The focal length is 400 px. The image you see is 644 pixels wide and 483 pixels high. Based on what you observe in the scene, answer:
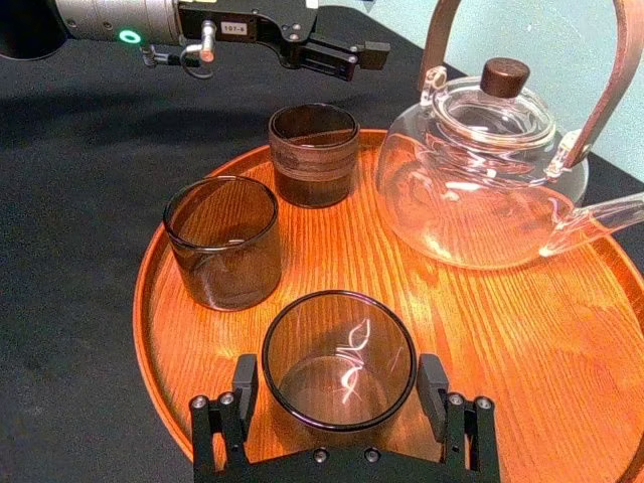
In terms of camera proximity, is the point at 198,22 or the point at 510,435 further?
the point at 198,22

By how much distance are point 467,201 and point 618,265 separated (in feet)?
0.43

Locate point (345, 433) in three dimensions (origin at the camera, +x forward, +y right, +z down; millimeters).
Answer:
(159, 9, 75)

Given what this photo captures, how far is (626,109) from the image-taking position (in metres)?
0.37

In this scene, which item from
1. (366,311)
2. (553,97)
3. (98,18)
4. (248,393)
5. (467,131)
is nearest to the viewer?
(248,393)

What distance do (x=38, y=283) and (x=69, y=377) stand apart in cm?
8.6

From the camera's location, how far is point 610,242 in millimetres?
288

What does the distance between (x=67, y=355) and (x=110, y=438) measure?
62 millimetres

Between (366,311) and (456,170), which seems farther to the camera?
(456,170)

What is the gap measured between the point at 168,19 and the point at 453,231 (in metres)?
0.25

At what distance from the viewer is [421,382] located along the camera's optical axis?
16.9 centimetres

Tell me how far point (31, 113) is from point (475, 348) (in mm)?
503

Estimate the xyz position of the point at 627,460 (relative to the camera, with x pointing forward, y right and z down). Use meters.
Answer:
(0.195, 0.150, 0.106)

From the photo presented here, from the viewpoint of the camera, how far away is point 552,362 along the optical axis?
0.764 ft

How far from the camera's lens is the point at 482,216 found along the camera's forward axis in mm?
249

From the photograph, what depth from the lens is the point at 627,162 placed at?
388 millimetres

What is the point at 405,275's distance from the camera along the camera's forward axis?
0.28 meters

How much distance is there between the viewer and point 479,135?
23.9 centimetres

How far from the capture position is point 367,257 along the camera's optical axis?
290 millimetres

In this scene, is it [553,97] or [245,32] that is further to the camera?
[553,97]

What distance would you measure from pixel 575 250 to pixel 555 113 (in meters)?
0.22

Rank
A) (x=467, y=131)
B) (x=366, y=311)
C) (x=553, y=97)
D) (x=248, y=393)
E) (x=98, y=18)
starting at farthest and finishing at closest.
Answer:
(x=553, y=97) > (x=98, y=18) > (x=467, y=131) > (x=366, y=311) > (x=248, y=393)

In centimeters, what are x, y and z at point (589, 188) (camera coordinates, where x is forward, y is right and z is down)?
(36.2, 24.4, -5.4)
